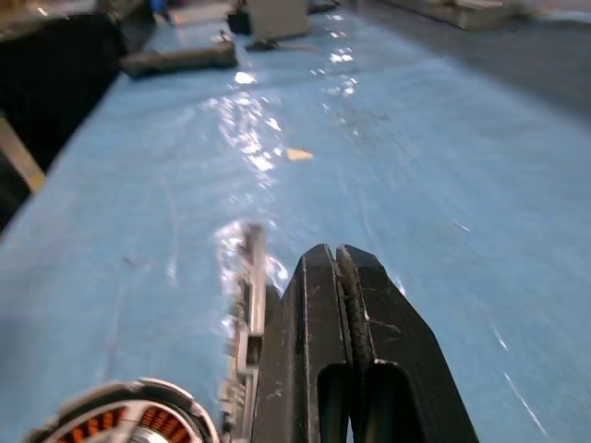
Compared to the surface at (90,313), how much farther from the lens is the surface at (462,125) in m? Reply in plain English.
Depth-wise, the surface at (462,125) exceeds the surface at (90,313) by 0.123 m.
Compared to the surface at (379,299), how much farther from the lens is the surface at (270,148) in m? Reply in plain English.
Depth-wise, the surface at (270,148) exceeds the surface at (379,299) by 0.305 m.
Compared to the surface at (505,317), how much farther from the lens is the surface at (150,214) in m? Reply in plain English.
Depth-wise, the surface at (150,214) exceeds the surface at (505,317) by 0.121 m.
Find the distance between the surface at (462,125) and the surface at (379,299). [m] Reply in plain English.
The Euclidean distance from the surface at (462,125) to the surface at (379,299) measures 0.348 m.
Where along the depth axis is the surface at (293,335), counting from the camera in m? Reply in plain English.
Along the camera's viewing axis, the surface at (293,335) is 0.067 m out.
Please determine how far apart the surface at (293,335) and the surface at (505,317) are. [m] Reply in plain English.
The segment joining the surface at (293,335) and the surface at (505,317) has a length of 0.175 m.
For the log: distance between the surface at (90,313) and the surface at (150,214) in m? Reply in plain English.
The distance of the surface at (90,313) from the surface at (150,214) is about 0.103 m.
